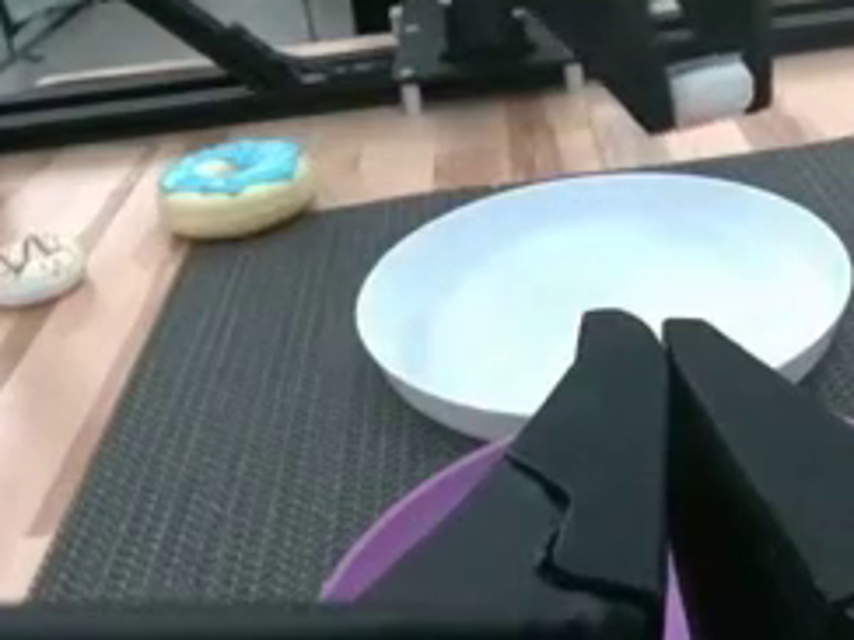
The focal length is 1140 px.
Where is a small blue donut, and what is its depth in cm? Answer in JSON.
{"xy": [246, 162], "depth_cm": 60.2}
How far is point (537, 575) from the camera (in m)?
0.060
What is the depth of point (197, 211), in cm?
56.8
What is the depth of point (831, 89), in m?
0.691
